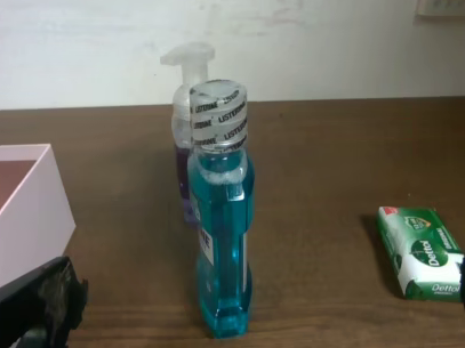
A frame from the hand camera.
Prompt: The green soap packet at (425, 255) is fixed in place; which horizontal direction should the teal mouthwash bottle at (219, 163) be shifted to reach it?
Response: right

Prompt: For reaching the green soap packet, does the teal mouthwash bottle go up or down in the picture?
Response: down

